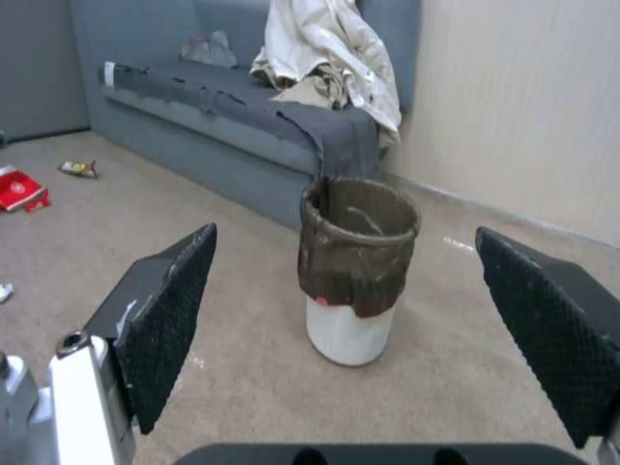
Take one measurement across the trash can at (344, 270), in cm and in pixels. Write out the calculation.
Physical size ~ 20.8 cm
Endpoints: (298, 268), (405, 274)
Apparent size = sqrt((405 - 298)**2 + (274 - 268)**2) = 107 px
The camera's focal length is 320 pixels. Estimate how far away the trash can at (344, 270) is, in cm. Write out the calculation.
Depth = focal length * physical size / apparent size = 320 * 20.8 / 107 = 62.2 cm
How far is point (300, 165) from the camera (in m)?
0.98
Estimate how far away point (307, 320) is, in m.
0.69
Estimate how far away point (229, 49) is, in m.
1.71
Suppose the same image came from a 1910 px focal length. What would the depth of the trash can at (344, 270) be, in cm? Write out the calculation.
Depth = focal length * physical size / apparent size = 1910 * 20.8 / 107 = 371.3 cm
